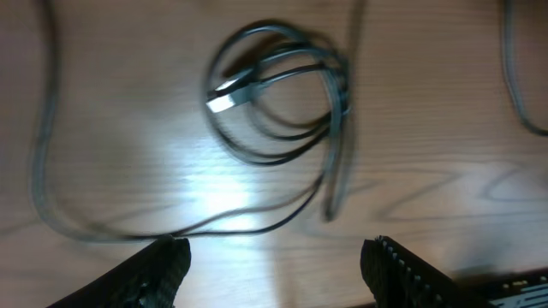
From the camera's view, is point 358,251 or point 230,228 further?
point 358,251

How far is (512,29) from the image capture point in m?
0.247

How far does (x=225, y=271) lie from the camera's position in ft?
0.984

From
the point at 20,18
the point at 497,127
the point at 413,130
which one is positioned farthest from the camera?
the point at 497,127

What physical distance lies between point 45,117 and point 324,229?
0.874 feet

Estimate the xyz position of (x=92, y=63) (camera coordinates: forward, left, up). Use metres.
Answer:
(0.189, 0.126, 0.062)

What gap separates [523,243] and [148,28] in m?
0.538

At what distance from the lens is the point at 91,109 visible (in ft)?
0.659

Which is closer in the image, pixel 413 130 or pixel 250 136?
pixel 250 136

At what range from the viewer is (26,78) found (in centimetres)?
18.4

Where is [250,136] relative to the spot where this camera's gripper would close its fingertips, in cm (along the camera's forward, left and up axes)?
(14.3, 2.1, 4.9)

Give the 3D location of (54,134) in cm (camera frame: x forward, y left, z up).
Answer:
(20.3, 16.4, 1.4)

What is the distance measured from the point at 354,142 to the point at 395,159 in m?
0.053

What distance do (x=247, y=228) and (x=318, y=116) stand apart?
0.131m

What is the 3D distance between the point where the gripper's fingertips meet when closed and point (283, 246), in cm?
21.8

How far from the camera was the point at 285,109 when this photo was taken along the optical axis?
234 millimetres

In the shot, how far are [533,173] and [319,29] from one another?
0.331 meters

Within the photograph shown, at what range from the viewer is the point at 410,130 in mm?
271

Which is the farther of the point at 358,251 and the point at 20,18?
the point at 358,251

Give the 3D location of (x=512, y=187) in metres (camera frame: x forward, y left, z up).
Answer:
(0.342, -0.293, -0.042)

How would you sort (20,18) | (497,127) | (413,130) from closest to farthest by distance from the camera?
1. (20,18)
2. (413,130)
3. (497,127)

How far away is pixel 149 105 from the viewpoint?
0.209 metres

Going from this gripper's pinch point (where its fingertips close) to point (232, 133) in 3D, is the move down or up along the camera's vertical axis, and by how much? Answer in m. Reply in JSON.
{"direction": "up", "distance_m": 0.051}

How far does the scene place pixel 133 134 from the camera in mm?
216

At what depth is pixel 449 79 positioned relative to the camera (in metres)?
0.256

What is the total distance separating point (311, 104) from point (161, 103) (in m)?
0.120

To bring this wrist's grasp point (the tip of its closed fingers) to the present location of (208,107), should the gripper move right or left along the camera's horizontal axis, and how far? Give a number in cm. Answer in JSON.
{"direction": "left", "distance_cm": 5.3}
